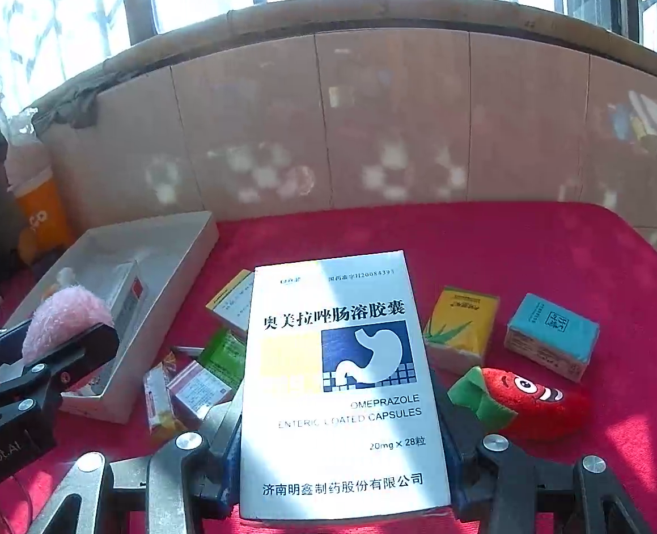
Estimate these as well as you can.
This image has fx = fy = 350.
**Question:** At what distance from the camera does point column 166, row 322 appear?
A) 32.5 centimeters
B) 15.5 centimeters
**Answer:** A

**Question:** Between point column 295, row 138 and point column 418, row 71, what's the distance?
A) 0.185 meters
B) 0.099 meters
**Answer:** A

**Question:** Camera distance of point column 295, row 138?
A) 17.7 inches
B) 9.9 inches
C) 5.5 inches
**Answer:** A

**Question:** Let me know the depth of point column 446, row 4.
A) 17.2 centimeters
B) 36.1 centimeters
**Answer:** B

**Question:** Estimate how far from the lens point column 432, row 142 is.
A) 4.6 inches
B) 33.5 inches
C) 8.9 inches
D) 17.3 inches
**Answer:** D

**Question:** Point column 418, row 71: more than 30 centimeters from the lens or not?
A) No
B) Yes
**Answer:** B

